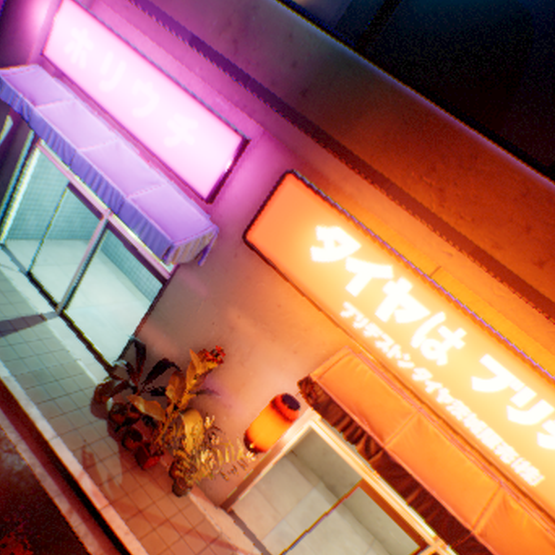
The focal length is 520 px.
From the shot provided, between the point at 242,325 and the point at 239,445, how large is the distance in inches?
75.3

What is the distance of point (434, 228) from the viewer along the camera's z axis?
665 centimetres

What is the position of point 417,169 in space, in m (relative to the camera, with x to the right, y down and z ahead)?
(1.63, -1.25, 6.70)

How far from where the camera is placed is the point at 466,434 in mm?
6656

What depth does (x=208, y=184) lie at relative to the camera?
8.09 m

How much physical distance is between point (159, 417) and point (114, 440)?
3.31 ft

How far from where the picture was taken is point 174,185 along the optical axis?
8.67 metres

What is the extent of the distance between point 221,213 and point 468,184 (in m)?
3.52

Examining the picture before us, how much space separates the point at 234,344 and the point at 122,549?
3481mm

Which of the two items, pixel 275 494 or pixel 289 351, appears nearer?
pixel 289 351

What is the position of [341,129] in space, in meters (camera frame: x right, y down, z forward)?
(0.76, -1.86, 7.08)

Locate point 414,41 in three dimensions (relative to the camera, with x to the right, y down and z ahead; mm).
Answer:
(1681, -2967, 7327)

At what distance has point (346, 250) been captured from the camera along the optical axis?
722 cm

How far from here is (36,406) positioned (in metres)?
7.90

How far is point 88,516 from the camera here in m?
7.08

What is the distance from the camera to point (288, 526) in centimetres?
927

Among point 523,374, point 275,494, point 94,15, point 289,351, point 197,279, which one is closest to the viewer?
point 523,374

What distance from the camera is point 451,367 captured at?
6.71 meters

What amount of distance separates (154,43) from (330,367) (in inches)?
222

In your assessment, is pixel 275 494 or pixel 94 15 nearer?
pixel 94 15

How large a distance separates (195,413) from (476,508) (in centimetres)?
408

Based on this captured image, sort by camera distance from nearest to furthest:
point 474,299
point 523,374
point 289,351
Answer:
point 523,374
point 474,299
point 289,351

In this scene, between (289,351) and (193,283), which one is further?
(193,283)
